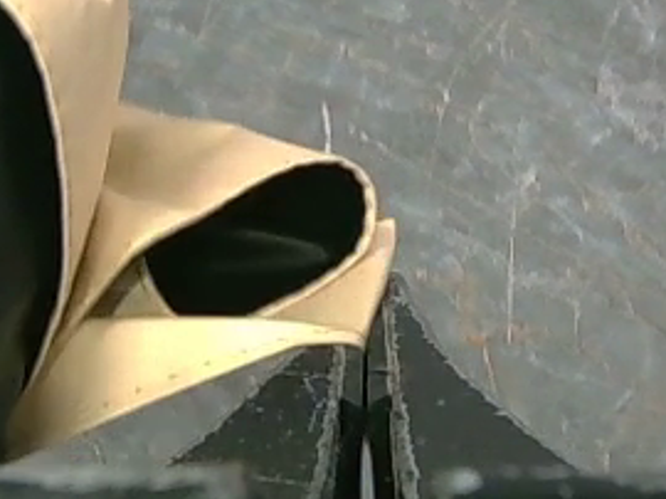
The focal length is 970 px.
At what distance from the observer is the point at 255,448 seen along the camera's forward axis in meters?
0.085

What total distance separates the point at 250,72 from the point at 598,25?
0.568 feet

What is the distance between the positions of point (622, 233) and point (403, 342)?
315 millimetres

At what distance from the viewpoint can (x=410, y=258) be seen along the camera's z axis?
0.407 metres

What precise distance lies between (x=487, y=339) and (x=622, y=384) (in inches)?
2.16

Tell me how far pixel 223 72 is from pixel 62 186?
1.171ft

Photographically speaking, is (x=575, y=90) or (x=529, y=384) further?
(x=575, y=90)

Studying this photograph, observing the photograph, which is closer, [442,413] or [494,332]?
[442,413]

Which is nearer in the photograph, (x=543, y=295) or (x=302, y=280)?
(x=302, y=280)

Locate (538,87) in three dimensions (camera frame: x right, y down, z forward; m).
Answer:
(0.097, -0.076, 0.449)

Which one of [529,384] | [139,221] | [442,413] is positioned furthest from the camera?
[529,384]

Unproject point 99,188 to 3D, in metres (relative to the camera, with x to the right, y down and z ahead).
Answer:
(-0.029, -0.008, 0.123)

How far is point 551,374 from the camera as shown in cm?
37.7

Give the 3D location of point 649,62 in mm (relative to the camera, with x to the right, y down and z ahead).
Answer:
(153, -90, 454)

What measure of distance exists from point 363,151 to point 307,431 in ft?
1.155

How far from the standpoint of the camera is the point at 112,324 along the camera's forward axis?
0.126m

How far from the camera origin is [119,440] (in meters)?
0.374

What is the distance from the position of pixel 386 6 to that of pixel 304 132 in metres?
0.089

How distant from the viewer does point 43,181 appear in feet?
0.368

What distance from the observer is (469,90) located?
1.478 feet

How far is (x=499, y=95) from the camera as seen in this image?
0.449 m

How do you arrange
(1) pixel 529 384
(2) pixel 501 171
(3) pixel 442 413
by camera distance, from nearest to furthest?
(3) pixel 442 413, (1) pixel 529 384, (2) pixel 501 171

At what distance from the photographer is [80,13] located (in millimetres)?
118
